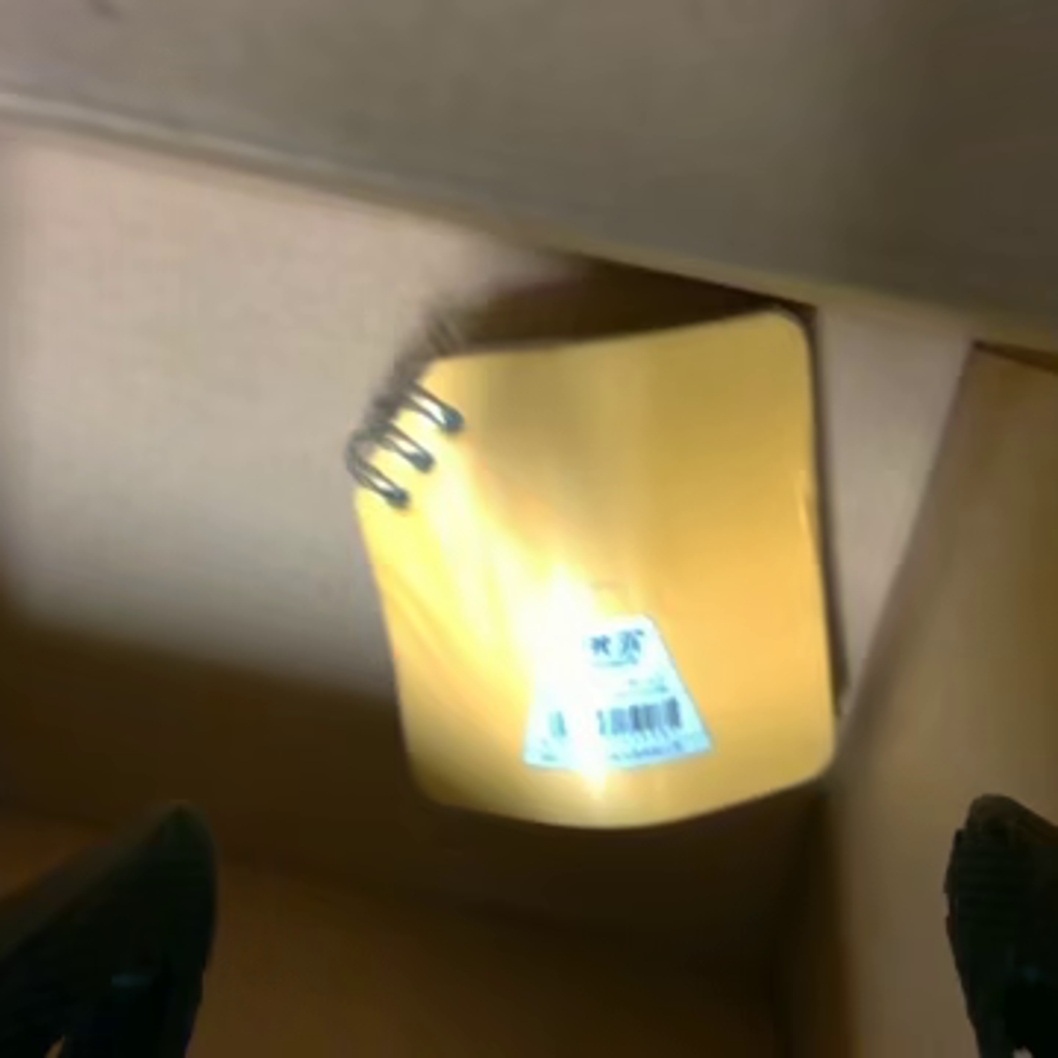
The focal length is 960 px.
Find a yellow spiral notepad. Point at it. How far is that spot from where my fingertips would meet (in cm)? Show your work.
Where the fingertips would meet: pixel (571, 874), depth ≈ 9.5 cm
Yellow spiral notepad: pixel (586, 471), depth ≈ 14.6 cm
Forward = object depth − fingertip depth = 14.6 − 9.5 = 5.1 cm
Right of the fingertips ≈ 0.2 cm
Down from the fingertips ≈ -4.3 cm
Total distance = √(forward² + right² + down²) = √(5.1² + 0.2² + (-4.3)²) = 6.7 cm
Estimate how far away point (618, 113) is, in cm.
6.4
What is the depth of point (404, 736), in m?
0.172
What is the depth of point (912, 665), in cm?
15.7
